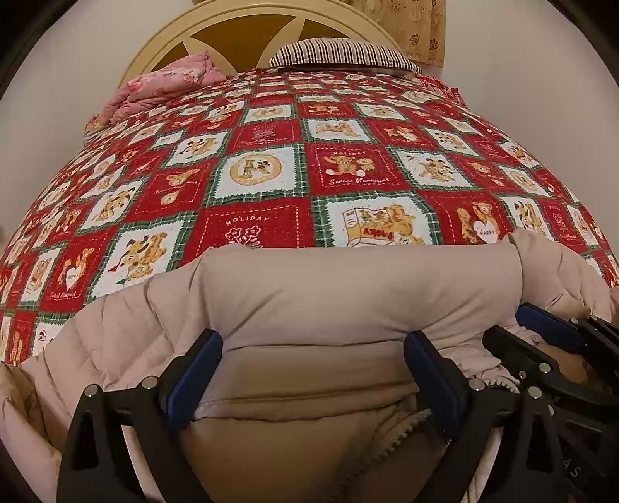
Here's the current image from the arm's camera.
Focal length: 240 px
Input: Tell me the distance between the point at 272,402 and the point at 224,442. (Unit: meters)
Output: ~0.028 meters
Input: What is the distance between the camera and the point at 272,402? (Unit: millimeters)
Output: Depth: 87 millimeters.
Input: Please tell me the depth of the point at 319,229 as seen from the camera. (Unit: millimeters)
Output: It's about 162 millimeters away.
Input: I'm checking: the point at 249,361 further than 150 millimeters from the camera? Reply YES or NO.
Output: NO.
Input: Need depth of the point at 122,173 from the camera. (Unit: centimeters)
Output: It's roughly 25.5 centimeters from the lens.
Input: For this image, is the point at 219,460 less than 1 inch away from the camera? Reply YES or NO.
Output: NO.
